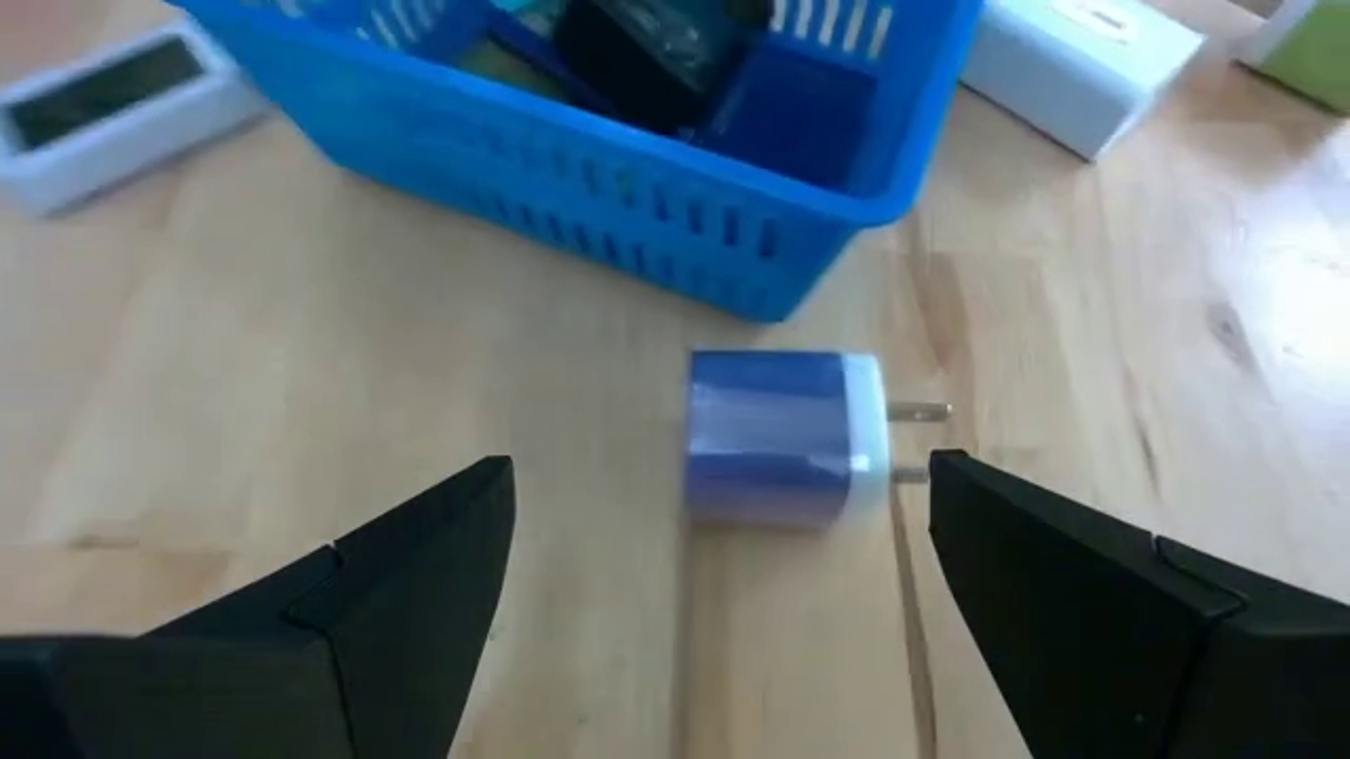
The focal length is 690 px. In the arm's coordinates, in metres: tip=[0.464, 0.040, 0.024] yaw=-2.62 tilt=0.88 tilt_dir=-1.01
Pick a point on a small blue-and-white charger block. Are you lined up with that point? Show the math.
Small blue-and-white charger block: pixel (785, 439)
Spot straight below the gripper: (736, 512)
Offset right in the image ≈ 0.009 m
Offset up in the image ≈ 0.009 m
Image right, in the arm's axes = (cos(yaw), sin(yaw)) = (cos(-2.62), sin(-2.62)) = (-0.867, -0.498)
Image up, in the arm's axes = (-sin(yaw), cos(yaw)) = (0.498, -0.867)
Move = offset right × image right + offset up × image up = 0.009 × (-0.867, -0.498) + 0.009 × (0.498, -0.867) = (-0.003, -0.012) m
Goal = tip + move = (0.464, 0.040) + (-0.003, -0.012) = (0.461, 0.028) m
Distance to move = √((-0.003)² + (-0.012)²) = 0.012 m
Lined up (within 0.02 m)? 0.012 < 0.02, so yes
